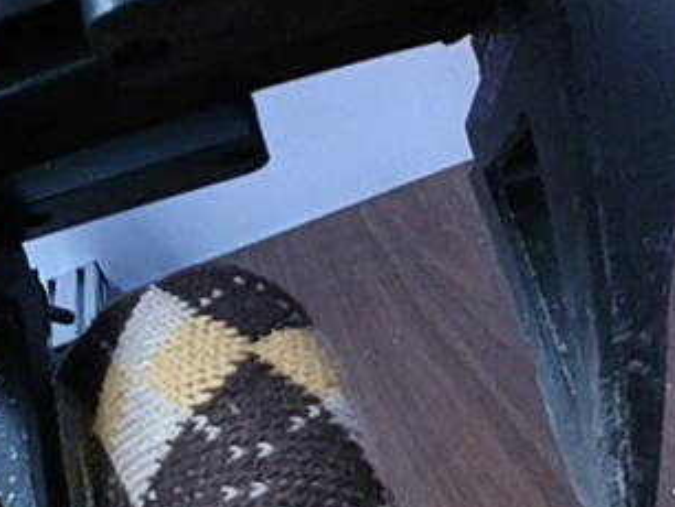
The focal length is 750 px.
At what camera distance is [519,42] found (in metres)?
0.093

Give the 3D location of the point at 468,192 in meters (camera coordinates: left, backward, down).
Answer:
(-0.107, -0.602, -0.049)

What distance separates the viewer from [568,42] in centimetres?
7.5

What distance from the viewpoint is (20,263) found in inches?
5.03

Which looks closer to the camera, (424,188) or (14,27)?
(14,27)

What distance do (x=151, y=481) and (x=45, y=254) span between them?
61.1 centimetres

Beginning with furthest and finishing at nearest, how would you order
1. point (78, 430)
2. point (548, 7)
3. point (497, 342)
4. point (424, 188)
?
point (424, 188)
point (497, 342)
point (78, 430)
point (548, 7)

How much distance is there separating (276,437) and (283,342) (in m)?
0.016

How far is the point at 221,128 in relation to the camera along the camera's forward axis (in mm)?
121

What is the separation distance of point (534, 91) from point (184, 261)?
2.000 ft

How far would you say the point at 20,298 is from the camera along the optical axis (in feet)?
0.399

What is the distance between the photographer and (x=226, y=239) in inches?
26.67

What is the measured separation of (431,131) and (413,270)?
18.9 centimetres

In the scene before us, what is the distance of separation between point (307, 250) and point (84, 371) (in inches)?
19.23

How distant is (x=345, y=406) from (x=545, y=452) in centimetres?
32.3

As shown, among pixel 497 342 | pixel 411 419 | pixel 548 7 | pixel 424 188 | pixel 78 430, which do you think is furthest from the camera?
pixel 424 188

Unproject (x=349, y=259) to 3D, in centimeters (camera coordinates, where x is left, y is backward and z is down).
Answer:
(-0.9, -57.0, 0.4)

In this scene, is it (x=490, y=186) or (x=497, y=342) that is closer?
(x=490, y=186)

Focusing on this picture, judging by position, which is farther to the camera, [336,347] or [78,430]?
[336,347]

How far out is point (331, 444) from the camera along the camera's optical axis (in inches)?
3.33

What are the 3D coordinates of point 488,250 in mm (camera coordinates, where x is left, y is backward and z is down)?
(-110, -536, -3)

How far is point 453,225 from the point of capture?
0.572 meters

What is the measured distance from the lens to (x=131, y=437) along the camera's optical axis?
0.302ft
